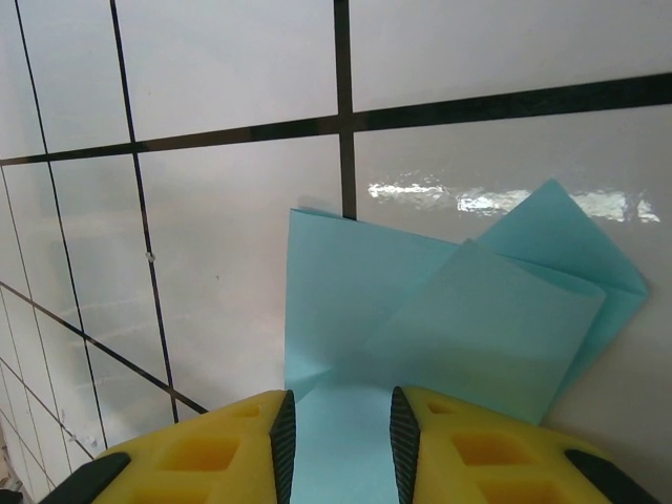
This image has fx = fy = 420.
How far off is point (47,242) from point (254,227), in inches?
7.8
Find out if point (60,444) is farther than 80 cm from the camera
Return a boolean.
False
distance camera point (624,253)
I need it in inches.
2.4
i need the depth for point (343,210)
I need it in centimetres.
9.3
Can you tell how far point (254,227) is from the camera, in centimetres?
11.5
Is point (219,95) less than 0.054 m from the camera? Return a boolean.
False
